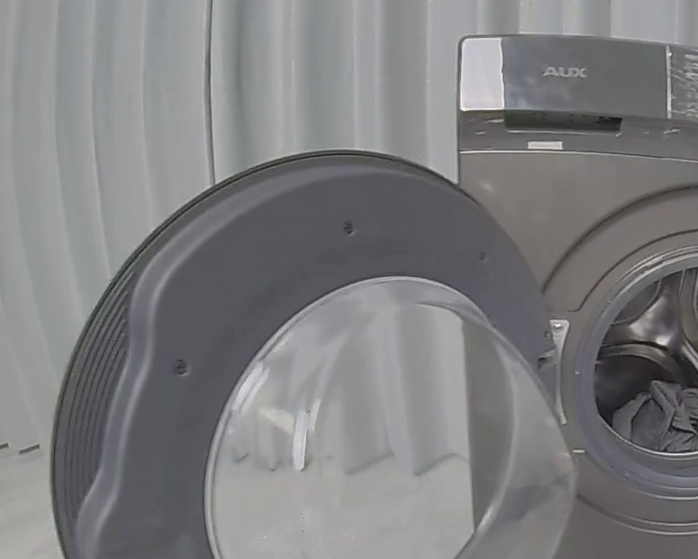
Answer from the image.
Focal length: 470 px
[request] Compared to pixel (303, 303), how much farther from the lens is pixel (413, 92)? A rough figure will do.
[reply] Behind pixel (303, 303), at a greater camera distance, sits pixel (413, 92), by 728 millimeters.
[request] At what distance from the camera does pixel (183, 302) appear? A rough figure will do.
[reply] Pixel (183, 302) sits 255 millimeters from the camera.
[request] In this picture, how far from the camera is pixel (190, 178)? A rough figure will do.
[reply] The camera sees pixel (190, 178) at a depth of 1180 millimeters.
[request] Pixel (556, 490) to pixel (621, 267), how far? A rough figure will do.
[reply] The vector from pixel (556, 490) to pixel (621, 267) has a length of 260 millimeters.
